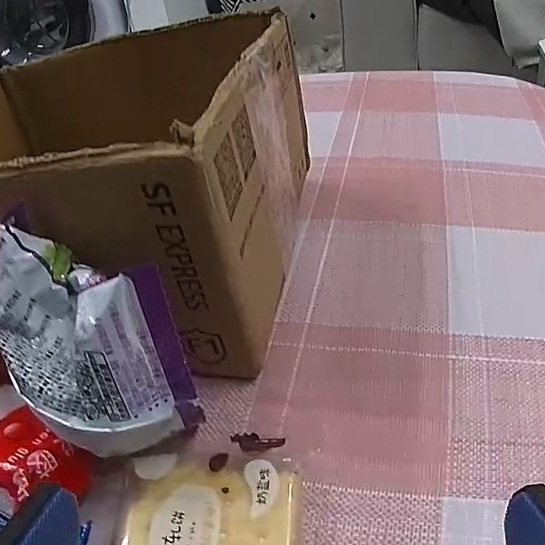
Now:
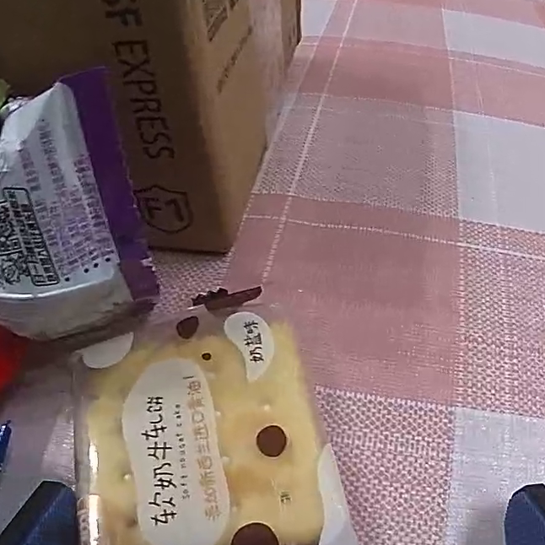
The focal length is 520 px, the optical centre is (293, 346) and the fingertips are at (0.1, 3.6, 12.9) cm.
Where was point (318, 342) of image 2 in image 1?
[329, 449]
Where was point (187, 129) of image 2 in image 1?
[218, 291]
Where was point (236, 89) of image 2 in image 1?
[255, 244]
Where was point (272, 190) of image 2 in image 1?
[291, 318]
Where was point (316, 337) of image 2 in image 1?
[328, 445]
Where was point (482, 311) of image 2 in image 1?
[467, 414]
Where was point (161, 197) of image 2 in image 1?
[201, 338]
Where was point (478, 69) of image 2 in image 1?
[470, 177]
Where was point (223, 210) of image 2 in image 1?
[251, 349]
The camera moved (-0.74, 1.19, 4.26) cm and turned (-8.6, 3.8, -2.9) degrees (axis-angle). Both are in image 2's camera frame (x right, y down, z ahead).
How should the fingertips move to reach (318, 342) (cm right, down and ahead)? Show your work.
Same point in image 1: (329, 449)
Lens distortion: too large to triangulate
Estimated depth ≈ 16.2 cm
Right of the camera = (x - centre x) × depth / focal length = (318 - 293) × 16.2 / 520 = 0.8 cm
Down from the camera = (y - centre y) × depth / focal length = (342 - 346) × 16.2 / 520 = -0.1 cm
Offset = (right, down, depth) - fingertips = (0.8, -0.1, 16.2) - (0.1, 3.6, 12.9) = (0.7, -3.7, 3.3) cm
Would closing now pinch that exact spot? no
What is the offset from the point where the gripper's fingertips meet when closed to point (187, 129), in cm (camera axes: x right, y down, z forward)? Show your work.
Same point in image 1: (218, 291)
Lens distortion: too large to triangulate
Estimated depth ≈ 13.6 cm
Right of the camera ≈ -3.0 cm
Down from the camera ≈ -6.2 cm
Offset = (right, down, depth) - fingertips = (-3.0, -6.2, 13.6) - (0.1, 3.6, 12.9) = (-3.1, -9.8, 0.7) cm
Would closing now pinch that exact spot? no
